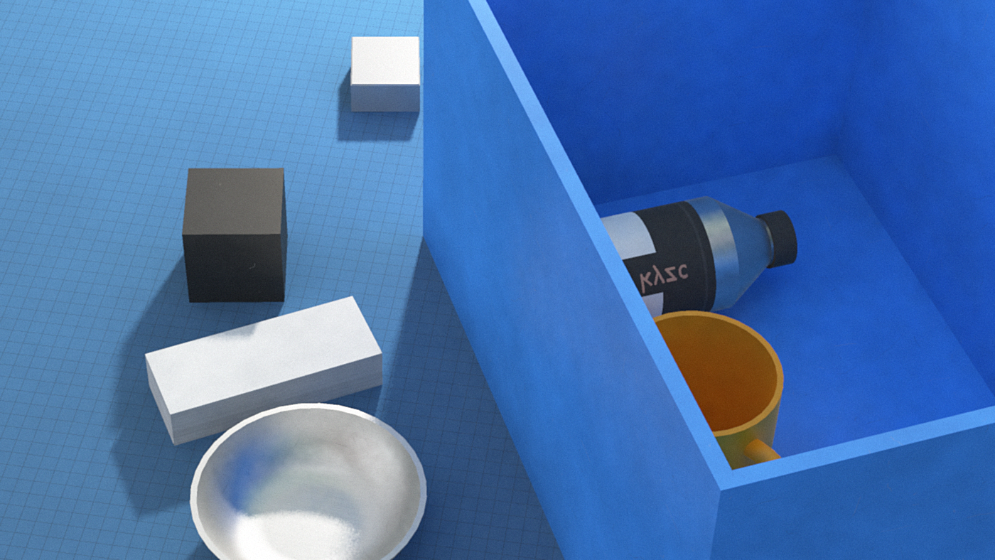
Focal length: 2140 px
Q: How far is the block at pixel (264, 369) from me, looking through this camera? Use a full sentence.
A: From where the picture was taken, the block at pixel (264, 369) is about 1099 mm away.
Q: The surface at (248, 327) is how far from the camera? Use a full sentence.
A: In camera coordinates, the surface at (248, 327) has a depth of 1119 mm.
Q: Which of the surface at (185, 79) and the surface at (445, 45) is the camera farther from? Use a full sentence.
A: Depth comparison of the surface at (185, 79) and the surface at (445, 45): the farther is the surface at (185, 79).
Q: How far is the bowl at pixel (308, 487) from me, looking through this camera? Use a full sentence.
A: The distance from the camera to the bowl at pixel (308, 487) comes out to 1071 mm.
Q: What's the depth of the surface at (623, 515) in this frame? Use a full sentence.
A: The surface at (623, 515) sits 932 mm from the camera.
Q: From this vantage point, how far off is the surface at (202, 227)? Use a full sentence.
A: In this image, the depth of the surface at (202, 227) is roughly 1132 mm.
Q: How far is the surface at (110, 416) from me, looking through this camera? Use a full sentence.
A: In this image, the depth of the surface at (110, 416) is roughly 1106 mm.
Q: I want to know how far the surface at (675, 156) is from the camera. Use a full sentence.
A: The picture puts the surface at (675, 156) at a depth of 1217 mm.
